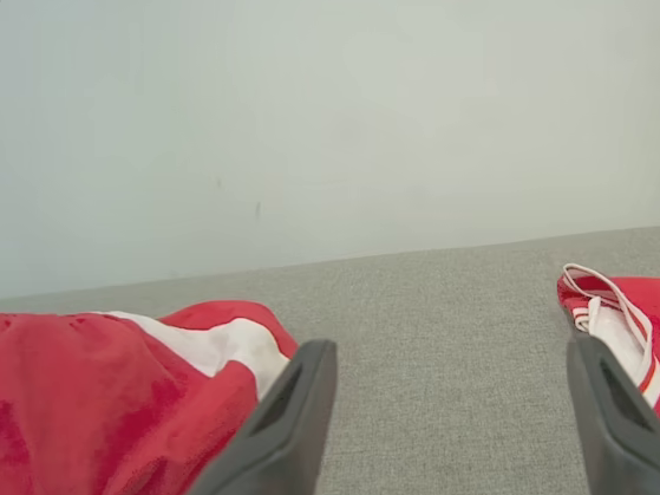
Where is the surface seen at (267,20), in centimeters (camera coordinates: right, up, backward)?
(-5.4, 21.7, -63.1)

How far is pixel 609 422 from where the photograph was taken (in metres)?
0.079

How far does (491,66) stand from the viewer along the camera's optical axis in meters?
0.603

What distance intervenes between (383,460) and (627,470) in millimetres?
214

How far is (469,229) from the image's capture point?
0.669m

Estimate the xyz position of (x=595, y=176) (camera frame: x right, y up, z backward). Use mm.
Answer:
(293, 84, -621)

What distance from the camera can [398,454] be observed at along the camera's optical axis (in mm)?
274

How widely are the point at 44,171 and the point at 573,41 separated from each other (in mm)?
577

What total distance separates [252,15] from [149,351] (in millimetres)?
431

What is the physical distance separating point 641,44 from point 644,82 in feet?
0.119

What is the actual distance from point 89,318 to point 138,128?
42.1 centimetres

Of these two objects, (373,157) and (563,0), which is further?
(373,157)

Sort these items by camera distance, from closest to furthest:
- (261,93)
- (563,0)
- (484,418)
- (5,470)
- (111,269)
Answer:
(5,470) < (484,418) < (563,0) < (261,93) < (111,269)

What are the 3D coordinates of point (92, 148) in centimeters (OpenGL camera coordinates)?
(-24.2, 10.0, -70.9)

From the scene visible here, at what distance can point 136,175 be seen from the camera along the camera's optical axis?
0.713 metres

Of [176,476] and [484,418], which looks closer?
[176,476]

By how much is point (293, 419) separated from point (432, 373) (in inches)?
9.64

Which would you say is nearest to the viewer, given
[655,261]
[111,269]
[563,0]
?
[655,261]

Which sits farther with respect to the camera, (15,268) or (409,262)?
(15,268)

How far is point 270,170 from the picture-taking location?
26.96 inches

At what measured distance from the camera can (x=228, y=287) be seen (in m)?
0.496

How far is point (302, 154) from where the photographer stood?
26.48 inches

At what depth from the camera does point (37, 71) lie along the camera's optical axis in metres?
0.689
